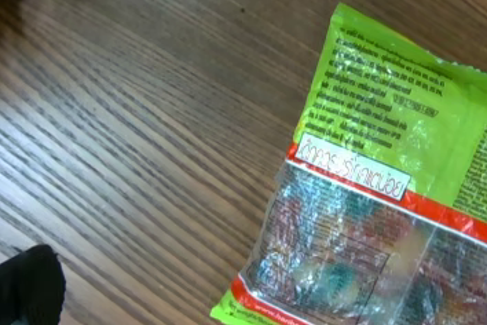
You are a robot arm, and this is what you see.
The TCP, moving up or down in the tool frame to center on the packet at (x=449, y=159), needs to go 0.028 m down.
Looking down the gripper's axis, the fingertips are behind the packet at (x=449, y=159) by 0.089 m.
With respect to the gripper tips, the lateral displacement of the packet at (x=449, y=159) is 0.068 m to the right.
